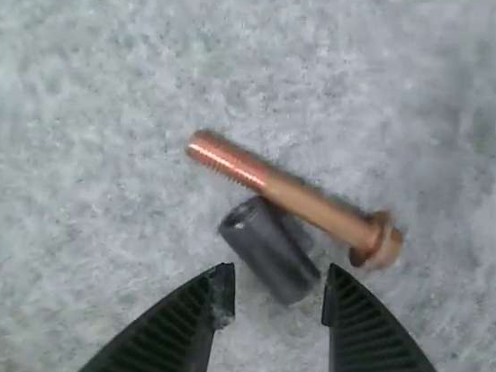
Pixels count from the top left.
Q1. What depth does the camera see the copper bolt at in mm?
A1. 132 millimeters

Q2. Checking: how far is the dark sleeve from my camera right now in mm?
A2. 129 millimeters

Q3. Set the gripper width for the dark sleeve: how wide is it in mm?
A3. 18 millimeters

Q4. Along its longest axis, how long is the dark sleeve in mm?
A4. 37 millimeters

